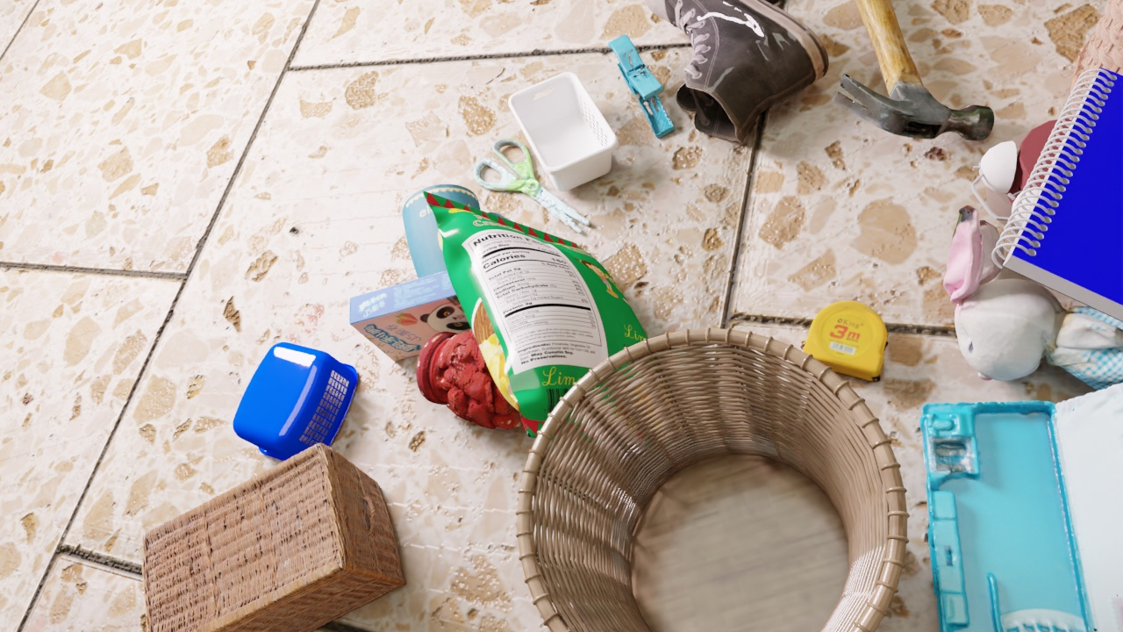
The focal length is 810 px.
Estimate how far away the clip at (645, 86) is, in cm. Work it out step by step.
Opposite edges: (618, 37), (671, 133)
Actual size ≈ 11.5 cm
Apparent size = √((671 − 618)² + (133 − 37)²) = 110 px
Distance = focal length × actual size / apparent size = 810 × 11.5 / 110 = 84.7 cm
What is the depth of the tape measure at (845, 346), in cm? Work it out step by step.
Opposite edges: (809, 327), (886, 346)
Actual size ≈ 6.5 cm
Apparent size = √((886 − 809)² + (346 − 327)²) = 79 px
Distance = focal length × actual size / apparent size = 810 × 6.5 / 79 = 66.6 cm
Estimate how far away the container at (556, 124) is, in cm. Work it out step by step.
Opposite edges: (541, 81), (591, 180)
Actual size ≈ 11.8 cm
Apparent size = √((591 − 541)² + (180 − 81)²) = 111 px
Distance = focal length × actual size / apparent size = 810 × 11.8 / 111 = 86.1 cm
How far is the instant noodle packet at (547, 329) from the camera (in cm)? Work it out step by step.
Opposite edges: (422, 195), (554, 409)
Actual size ≈ 21.4 cm
Apparent size = √((554 − 422)² + (409 − 195)²) = 251 px
Distance = focal length × actual size / apparent size = 810 × 21.4 / 251 = 69.1 cm
